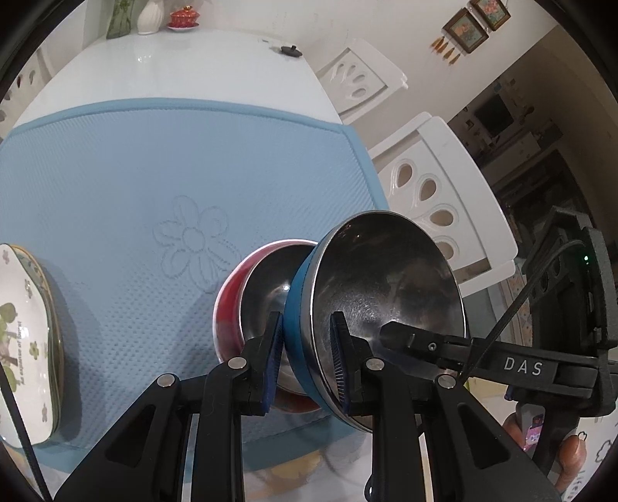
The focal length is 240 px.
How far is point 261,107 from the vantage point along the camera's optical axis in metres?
0.352

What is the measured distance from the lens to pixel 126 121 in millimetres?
225

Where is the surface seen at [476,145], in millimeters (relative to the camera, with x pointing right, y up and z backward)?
(3214, 2130, -3277)

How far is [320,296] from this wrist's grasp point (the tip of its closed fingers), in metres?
0.018

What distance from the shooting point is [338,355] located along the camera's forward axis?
0.089m

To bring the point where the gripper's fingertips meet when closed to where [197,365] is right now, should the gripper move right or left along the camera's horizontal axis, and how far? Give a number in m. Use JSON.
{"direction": "left", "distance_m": 0.096}

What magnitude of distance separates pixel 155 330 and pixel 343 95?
74.2 cm

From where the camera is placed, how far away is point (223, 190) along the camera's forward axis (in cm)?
25.9

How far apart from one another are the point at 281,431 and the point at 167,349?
131mm

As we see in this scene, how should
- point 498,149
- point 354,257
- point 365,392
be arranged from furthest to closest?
point 498,149, point 354,257, point 365,392

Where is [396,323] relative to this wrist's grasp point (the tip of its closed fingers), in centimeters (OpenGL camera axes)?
(5.8, -0.7, -0.9)

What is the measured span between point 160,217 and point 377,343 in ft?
0.771

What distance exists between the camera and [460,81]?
85.0cm

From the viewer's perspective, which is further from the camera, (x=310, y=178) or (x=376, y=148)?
(x=376, y=148)

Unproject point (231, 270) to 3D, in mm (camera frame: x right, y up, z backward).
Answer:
(-75, -13, -229)

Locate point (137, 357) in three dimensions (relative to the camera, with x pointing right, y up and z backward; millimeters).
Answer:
(-149, -87, -156)

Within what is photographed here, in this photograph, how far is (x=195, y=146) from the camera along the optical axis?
0.865 feet

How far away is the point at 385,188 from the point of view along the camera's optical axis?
0.473 metres

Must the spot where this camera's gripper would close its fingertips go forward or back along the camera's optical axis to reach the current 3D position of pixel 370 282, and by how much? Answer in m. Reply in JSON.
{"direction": "forward", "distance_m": 0.027}

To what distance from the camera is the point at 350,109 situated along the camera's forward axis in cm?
57.7

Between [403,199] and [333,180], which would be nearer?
[333,180]

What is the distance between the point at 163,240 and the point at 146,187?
0.241 ft

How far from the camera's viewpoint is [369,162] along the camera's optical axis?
0.407 meters

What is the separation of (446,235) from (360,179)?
0.637 feet

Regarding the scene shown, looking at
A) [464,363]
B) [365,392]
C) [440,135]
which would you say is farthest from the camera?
[440,135]

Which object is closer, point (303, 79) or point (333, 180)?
point (333, 180)

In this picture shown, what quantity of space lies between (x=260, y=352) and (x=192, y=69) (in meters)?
0.561
